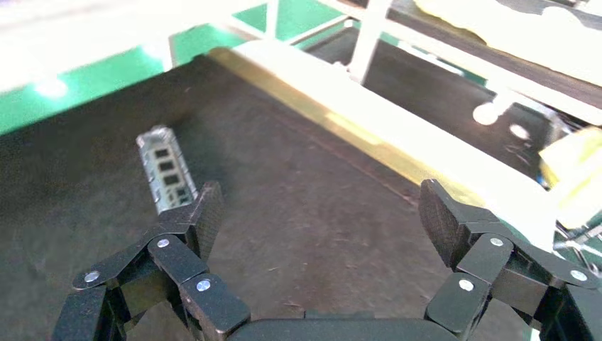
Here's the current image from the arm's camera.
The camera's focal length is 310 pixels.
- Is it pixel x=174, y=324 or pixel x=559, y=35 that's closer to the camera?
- Pixel x=174, y=324
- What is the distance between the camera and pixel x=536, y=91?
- About 74.0 cm
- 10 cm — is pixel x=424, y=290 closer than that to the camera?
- No
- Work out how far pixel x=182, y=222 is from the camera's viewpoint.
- About 12.1 cm
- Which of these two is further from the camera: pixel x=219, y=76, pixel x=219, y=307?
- Pixel x=219, y=76
